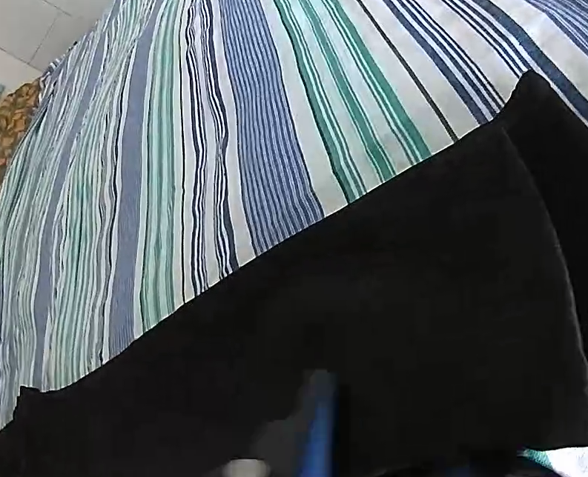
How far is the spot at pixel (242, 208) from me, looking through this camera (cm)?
About 28.0 cm from the camera.
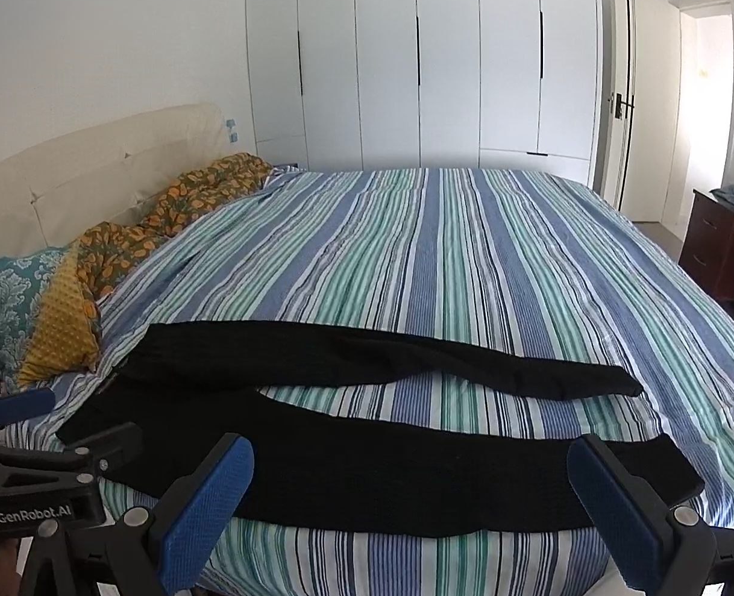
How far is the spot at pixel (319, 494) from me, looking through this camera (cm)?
About 36.0 cm from the camera.
